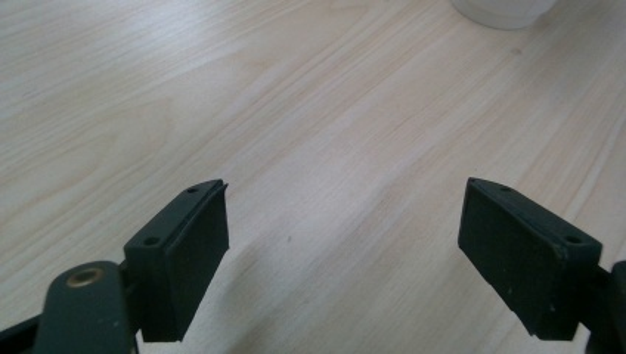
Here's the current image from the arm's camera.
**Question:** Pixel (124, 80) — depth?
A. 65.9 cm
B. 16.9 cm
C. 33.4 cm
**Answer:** B

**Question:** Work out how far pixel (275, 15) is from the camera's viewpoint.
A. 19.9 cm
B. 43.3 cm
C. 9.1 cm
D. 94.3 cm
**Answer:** A

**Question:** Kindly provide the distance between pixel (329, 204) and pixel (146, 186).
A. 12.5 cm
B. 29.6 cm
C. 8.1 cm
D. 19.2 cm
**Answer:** C

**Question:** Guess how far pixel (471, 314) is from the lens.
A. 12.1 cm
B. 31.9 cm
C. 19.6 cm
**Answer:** A

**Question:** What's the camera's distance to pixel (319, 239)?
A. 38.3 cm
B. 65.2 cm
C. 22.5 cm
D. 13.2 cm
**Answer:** D

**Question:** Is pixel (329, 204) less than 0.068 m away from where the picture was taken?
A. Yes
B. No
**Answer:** B

